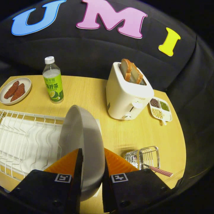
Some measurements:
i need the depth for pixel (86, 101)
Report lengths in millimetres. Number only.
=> 397
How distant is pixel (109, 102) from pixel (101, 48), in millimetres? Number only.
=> 350
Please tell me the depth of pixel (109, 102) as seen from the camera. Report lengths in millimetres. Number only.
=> 360
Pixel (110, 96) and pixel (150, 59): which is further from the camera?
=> pixel (150, 59)
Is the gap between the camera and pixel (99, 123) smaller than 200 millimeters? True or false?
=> false
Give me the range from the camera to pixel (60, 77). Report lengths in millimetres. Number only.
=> 280
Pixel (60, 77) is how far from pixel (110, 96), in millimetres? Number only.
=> 193
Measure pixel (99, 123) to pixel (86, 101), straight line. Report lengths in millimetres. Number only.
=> 127
